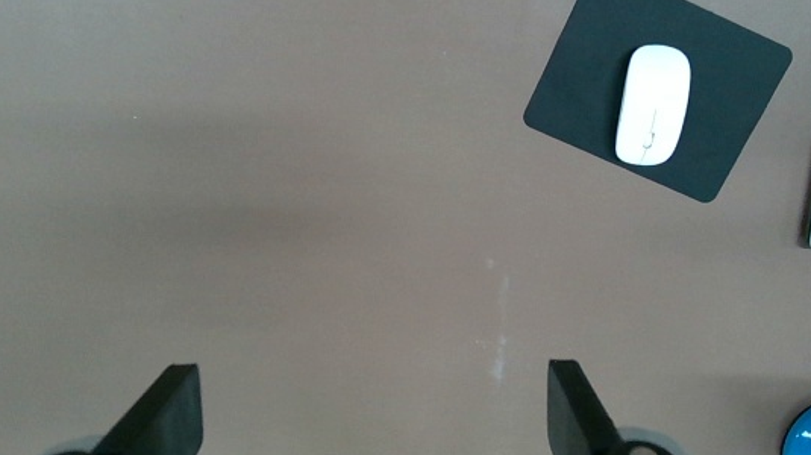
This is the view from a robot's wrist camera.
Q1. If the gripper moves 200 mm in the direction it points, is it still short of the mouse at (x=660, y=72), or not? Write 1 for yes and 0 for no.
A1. 1

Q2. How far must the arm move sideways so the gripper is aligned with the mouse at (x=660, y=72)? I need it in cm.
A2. Estimate: 23.0 cm to the right.

